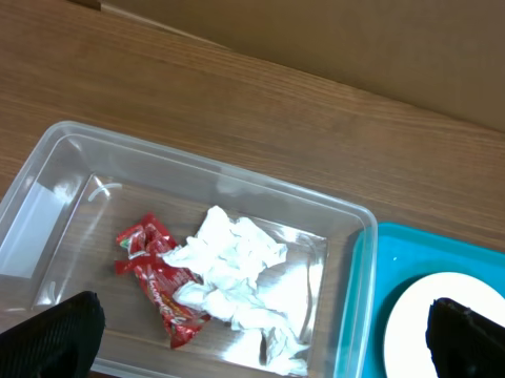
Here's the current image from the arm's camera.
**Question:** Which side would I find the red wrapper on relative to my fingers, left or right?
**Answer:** Left.

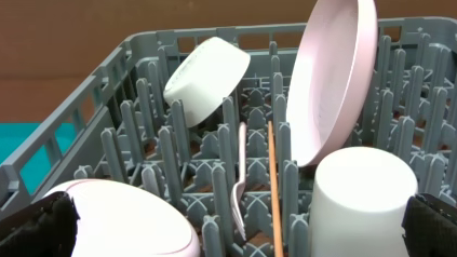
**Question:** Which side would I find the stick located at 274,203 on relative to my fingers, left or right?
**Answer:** Right.

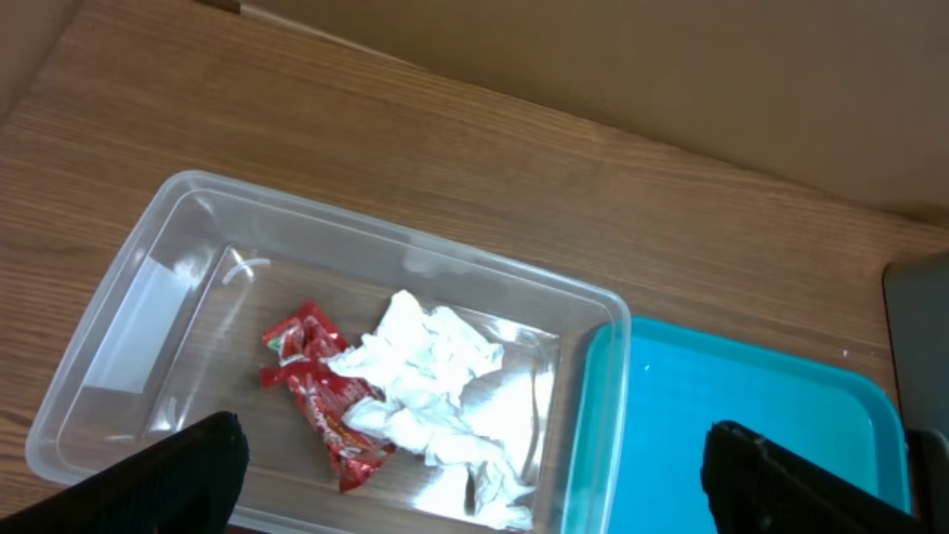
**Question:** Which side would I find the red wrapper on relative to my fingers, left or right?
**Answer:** Left.

